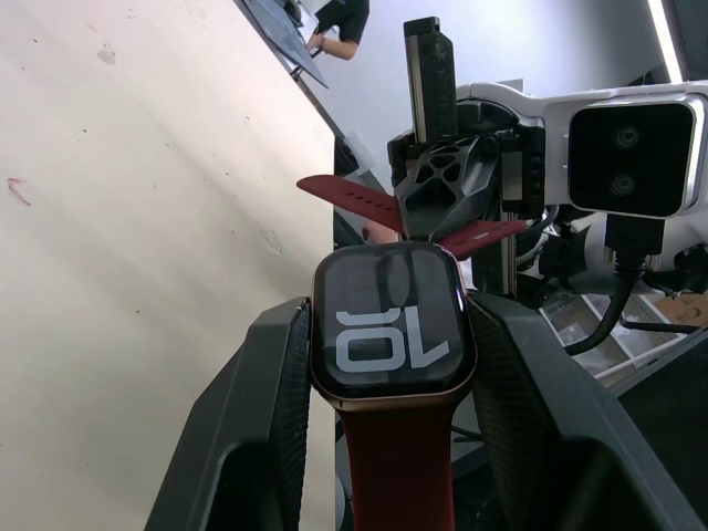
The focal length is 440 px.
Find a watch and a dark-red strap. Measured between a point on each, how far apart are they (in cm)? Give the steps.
Watch: at (392, 342), depth ~ 8.8 cm
Dark-red strap: at (399, 448), depth ~ 9.0 cm
Offset across the image ~ 2.2 cm
Depth offset = 9.0 - 8.8 = 0.2 cm
Total distance = sqrt(offset across the image**2 + depth offset**2) = sqrt(2.2**2 + 0.2**2) = 2.2 cm
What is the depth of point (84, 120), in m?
0.21
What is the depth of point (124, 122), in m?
0.24
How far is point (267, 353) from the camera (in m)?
0.07
